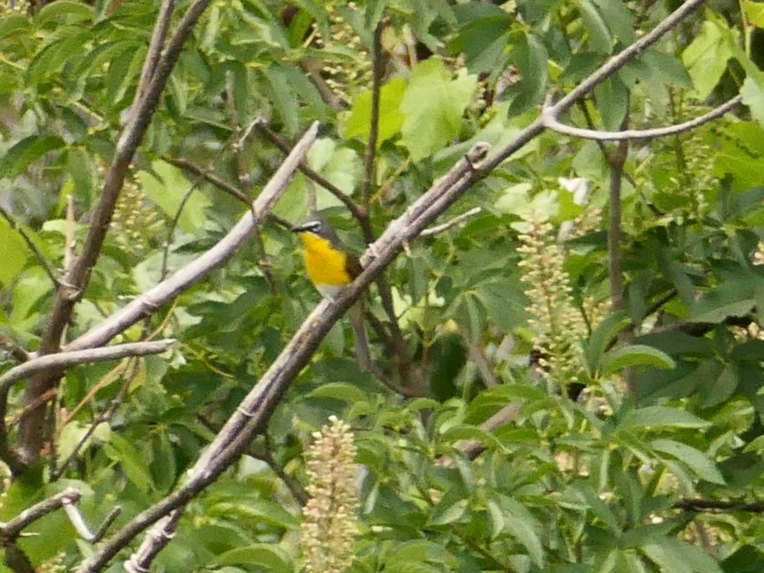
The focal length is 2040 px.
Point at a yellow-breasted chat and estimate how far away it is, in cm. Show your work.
Position in the image: (333, 273)
Edges: (310, 219), (369, 367)
Span in the image = √((369 − 310)² + (367 − 219)²) = 159 px
Physical span ≈ 18.1 cm
Distance = focal length × physical span / span in the image = 2040 × 18.1 / 159 = 232.2 cm
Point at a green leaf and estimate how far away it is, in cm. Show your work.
Position in the image: (434, 107)
Edges: (414, 160), (447, 70)
Span in the image = √((447 − 414)² + (160 − 70)²) = 96 px
Physical span ≈ 10.3 cm
Distance = focal length × physical span / span in the image = 2040 × 10.3 / 96 = 218.9 cm
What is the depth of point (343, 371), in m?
2.226
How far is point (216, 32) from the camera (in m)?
2.039
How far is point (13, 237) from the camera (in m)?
2.116
